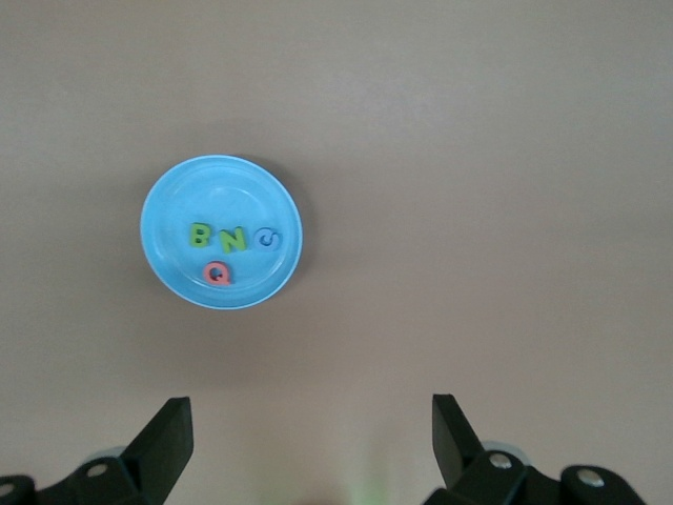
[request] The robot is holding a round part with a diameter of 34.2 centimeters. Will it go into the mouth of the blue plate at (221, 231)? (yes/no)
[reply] no
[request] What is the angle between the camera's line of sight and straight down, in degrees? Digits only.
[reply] 16
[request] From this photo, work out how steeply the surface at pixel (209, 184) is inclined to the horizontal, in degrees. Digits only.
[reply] 5
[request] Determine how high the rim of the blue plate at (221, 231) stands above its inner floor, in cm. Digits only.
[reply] 2.1
